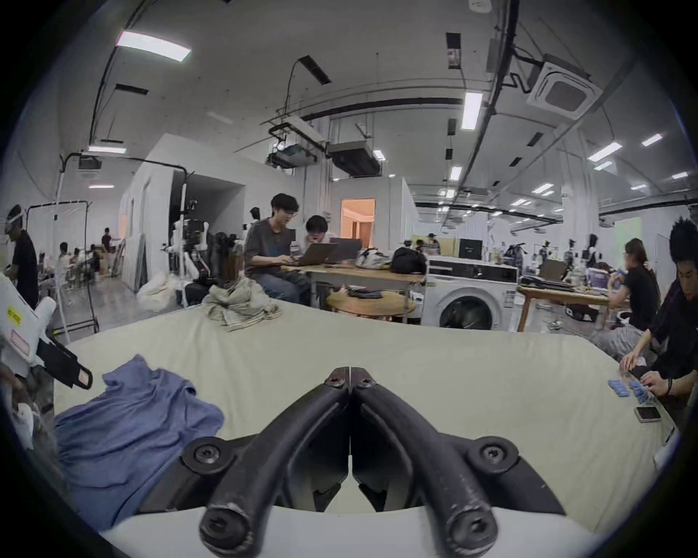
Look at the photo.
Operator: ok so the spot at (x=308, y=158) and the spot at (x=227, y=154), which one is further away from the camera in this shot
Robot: spot at (x=308, y=158)
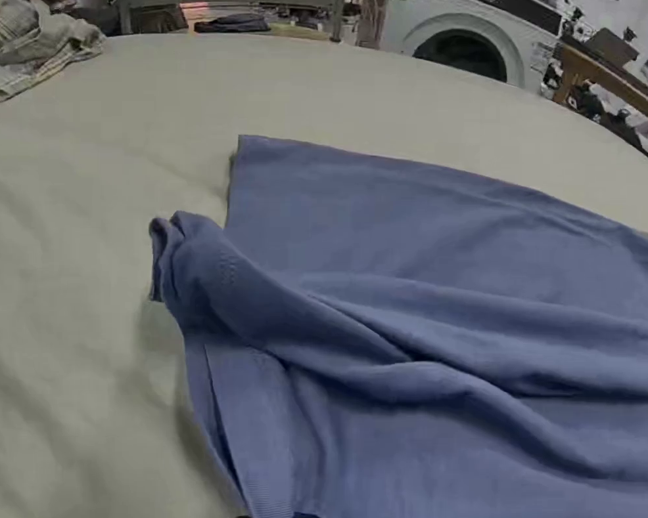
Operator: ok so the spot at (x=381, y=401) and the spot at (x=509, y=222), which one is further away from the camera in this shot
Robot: spot at (x=509, y=222)
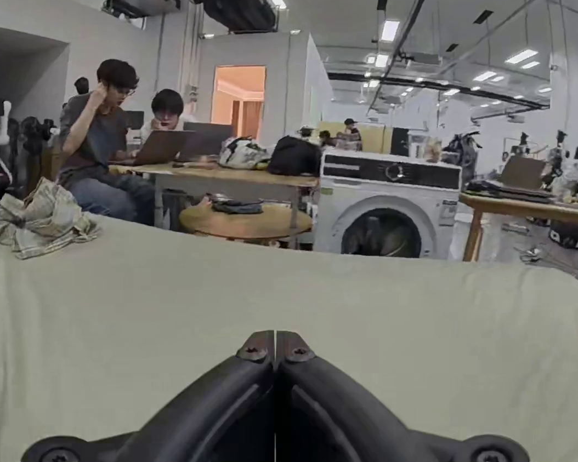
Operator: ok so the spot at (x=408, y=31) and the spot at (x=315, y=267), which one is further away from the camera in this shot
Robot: spot at (x=408, y=31)
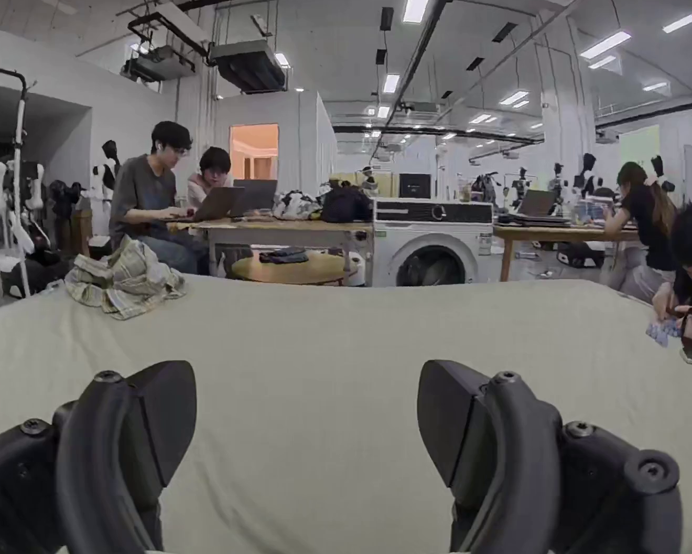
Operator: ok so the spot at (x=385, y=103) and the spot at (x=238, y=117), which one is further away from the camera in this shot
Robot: spot at (x=385, y=103)
